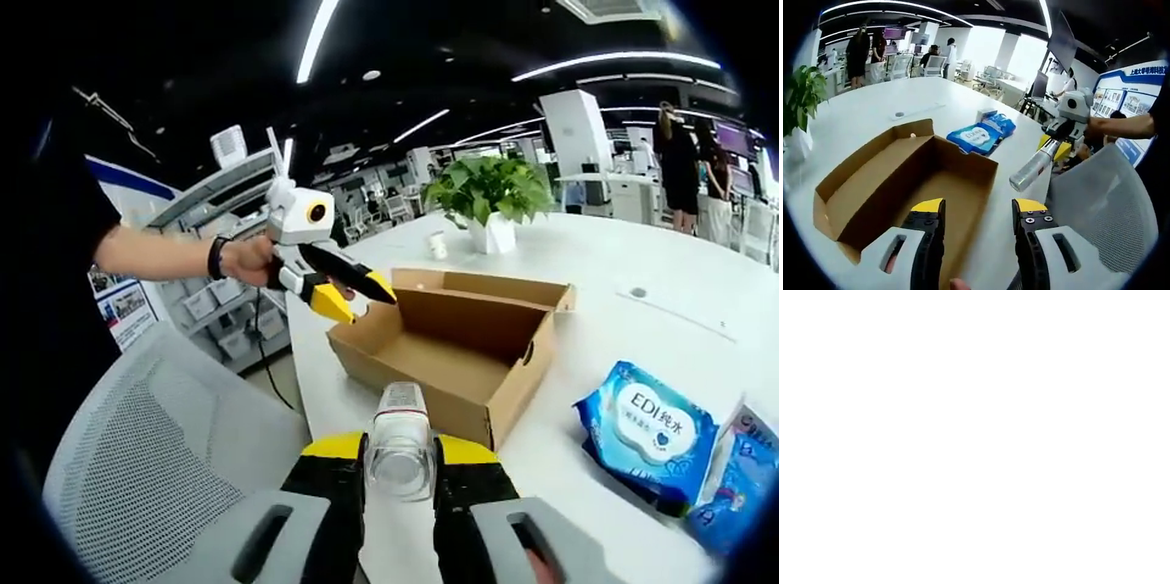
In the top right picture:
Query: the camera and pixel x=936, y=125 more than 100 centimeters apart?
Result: Nope
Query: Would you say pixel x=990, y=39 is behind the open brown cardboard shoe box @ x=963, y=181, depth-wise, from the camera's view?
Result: Yep
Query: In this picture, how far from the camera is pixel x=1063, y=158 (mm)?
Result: 205 millimeters
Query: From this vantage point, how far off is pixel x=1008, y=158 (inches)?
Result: 17 inches
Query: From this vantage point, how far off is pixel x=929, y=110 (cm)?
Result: 54 centimeters
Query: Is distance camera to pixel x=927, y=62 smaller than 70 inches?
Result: Nope
